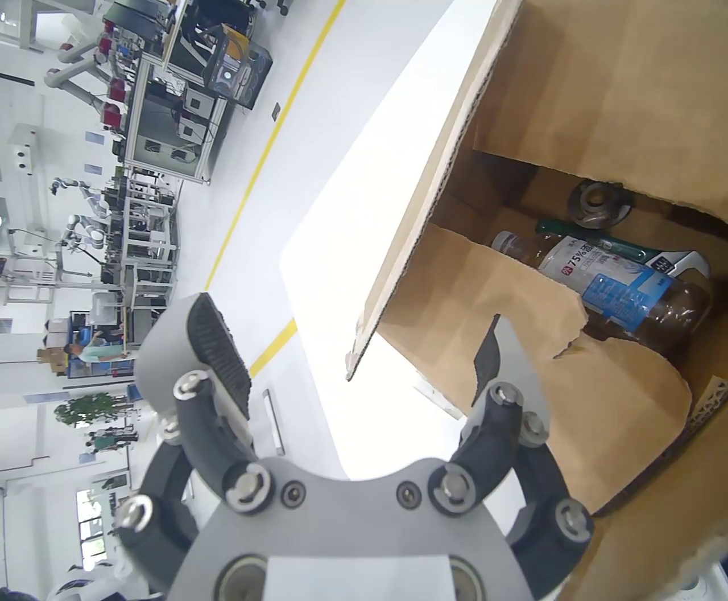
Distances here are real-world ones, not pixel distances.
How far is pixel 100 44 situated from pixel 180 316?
4106 mm

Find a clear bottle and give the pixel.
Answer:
(614,284)

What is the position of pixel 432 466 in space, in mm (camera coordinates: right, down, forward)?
(19, 39, 64)

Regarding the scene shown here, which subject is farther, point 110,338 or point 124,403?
point 124,403

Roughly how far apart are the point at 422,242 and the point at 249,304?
2.334m

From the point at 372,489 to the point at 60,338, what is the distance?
6.892 meters

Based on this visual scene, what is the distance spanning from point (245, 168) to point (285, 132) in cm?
70.2

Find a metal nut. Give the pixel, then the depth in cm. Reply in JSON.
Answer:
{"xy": [597, 201], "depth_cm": 26.8}

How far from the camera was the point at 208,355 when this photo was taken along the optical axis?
9.7 cm

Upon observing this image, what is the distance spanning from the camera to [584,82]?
0.580ft

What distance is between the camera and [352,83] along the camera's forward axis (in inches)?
58.32

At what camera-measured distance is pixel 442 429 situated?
0.400 metres

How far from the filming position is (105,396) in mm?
5164

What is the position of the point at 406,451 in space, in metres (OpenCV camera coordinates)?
(0.086, 0.243, 0.444)

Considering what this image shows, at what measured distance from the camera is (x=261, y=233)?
2249 mm

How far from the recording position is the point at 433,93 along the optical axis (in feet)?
1.381

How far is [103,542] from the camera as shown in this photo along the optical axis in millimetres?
4424

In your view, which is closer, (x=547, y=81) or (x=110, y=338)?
(x=547, y=81)

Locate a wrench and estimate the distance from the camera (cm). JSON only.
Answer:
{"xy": [626, 254], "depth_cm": 24.9}

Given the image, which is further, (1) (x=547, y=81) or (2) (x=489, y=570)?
(1) (x=547, y=81)
